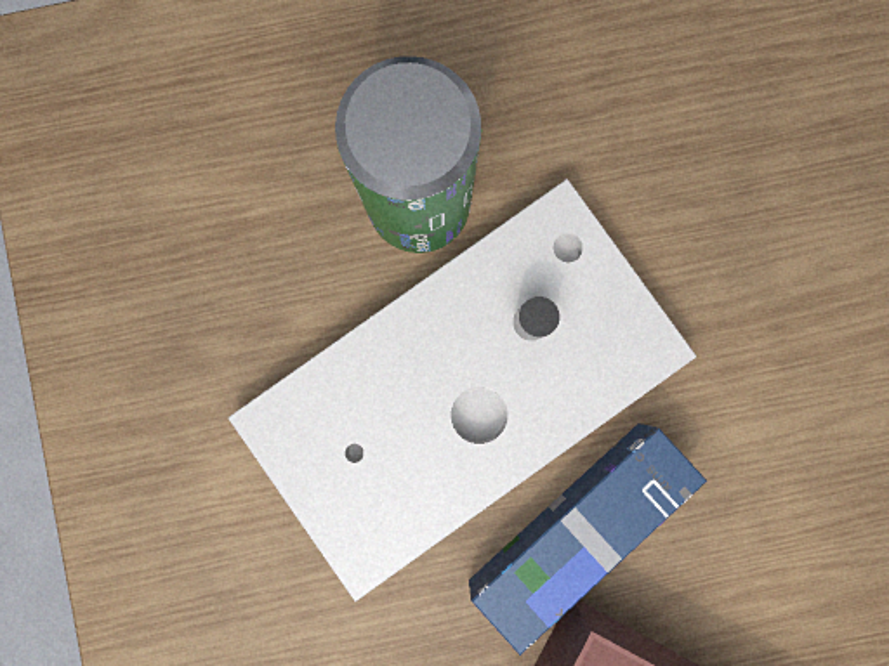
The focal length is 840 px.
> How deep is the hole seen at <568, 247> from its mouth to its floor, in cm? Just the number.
1.4
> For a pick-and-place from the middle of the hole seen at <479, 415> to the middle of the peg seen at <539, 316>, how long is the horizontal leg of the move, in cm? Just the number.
5.2
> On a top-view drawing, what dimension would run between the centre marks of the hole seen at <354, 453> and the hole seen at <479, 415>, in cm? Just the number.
6.3
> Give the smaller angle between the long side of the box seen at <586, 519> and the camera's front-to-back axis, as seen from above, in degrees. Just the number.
48
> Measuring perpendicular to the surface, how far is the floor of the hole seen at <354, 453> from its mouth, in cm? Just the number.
1.7
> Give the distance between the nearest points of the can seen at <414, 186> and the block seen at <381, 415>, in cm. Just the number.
1.0
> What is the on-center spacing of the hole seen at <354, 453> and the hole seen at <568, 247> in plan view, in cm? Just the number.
14.4
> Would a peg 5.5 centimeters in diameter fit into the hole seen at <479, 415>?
No
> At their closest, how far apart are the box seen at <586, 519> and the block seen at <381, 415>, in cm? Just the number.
1.3
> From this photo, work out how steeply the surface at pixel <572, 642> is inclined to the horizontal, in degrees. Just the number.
90
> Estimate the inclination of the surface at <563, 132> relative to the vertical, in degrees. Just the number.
90
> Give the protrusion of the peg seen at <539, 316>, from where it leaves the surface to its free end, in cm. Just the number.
3.4
